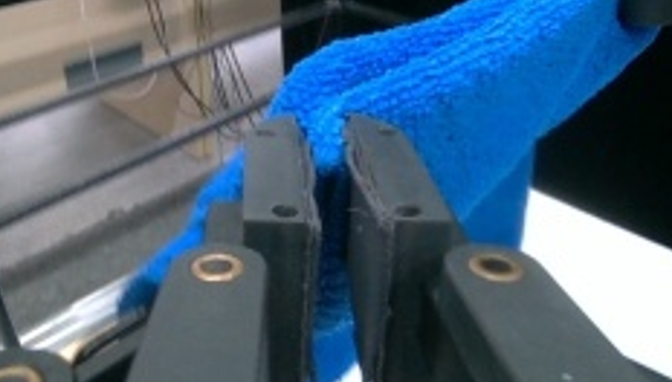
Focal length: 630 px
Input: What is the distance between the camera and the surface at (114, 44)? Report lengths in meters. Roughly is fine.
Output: approx. 1.43 m
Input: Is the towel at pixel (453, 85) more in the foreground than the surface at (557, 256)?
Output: yes
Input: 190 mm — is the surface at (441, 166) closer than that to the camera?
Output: yes
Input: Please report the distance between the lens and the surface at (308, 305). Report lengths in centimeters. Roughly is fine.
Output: approx. 8 cm
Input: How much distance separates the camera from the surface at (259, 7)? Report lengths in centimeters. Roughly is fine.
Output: approx. 170 cm
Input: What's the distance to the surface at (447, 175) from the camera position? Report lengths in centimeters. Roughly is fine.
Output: approx. 15 cm
